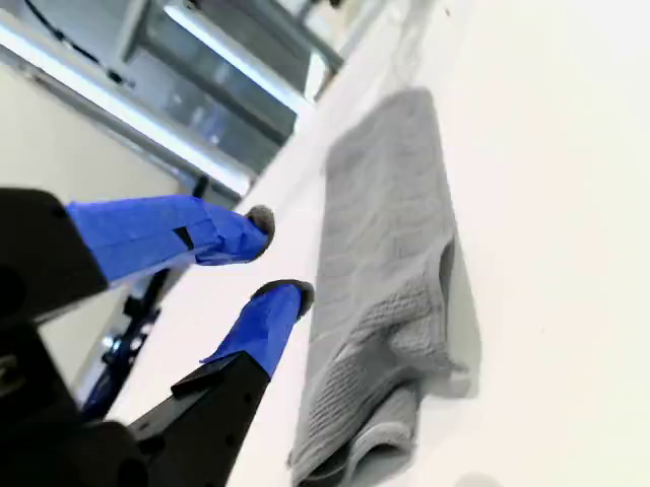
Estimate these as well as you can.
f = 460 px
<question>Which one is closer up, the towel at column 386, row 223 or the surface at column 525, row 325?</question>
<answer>The surface at column 525, row 325.</answer>
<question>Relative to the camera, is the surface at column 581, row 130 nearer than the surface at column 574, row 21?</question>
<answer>Yes.</answer>
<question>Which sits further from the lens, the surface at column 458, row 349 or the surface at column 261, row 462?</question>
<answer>The surface at column 261, row 462.</answer>
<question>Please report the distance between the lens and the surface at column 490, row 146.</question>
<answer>0.251 m.</answer>
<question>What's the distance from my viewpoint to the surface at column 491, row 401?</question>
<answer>0.173 m.</answer>
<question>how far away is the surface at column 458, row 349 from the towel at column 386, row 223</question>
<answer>0.088 m.</answer>
